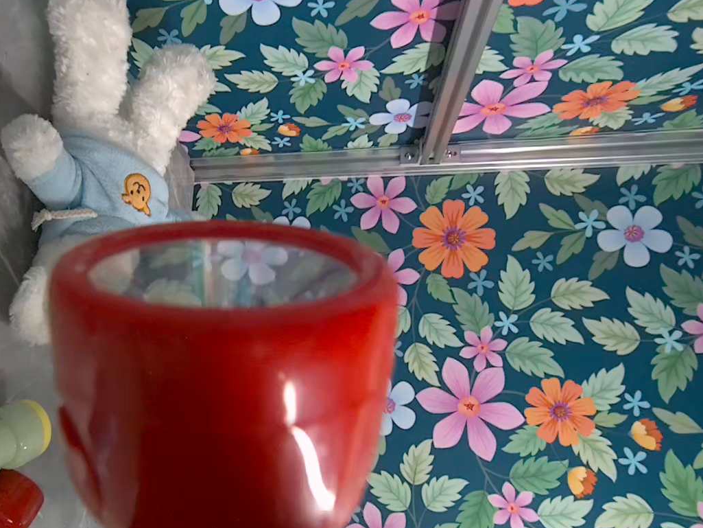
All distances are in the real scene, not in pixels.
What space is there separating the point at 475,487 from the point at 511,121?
505 millimetres

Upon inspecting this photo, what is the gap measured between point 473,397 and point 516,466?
0.342 ft

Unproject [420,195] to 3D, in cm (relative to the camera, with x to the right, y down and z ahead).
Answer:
(10.3, -10.5, 84.3)

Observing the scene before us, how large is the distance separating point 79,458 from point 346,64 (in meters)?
0.62

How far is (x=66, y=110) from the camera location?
1.158 feet

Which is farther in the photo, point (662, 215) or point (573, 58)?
point (662, 215)

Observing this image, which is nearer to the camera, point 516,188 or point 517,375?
point 517,375

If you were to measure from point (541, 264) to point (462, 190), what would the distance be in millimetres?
159

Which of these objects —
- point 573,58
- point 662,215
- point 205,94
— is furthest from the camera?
point 662,215

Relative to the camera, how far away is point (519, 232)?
0.82 m

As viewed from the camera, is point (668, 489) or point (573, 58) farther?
point (668, 489)

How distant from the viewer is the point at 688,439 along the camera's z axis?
2.466ft

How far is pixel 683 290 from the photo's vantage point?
31.22 inches

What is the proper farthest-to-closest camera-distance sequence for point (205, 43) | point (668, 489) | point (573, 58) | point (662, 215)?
point (662, 215) > point (668, 489) > point (573, 58) > point (205, 43)

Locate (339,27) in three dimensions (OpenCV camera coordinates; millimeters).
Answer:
(-20, -248, 550)

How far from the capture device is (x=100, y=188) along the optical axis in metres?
0.35

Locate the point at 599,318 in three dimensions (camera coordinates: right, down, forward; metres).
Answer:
(0.344, 0.080, 0.788)

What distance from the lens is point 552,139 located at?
813 mm

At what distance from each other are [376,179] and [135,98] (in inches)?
19.85

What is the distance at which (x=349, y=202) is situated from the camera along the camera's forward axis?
851 millimetres

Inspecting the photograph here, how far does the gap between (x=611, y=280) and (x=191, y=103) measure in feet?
2.15

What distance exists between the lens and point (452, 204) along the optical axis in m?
0.84

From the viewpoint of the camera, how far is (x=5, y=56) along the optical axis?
0.32 metres
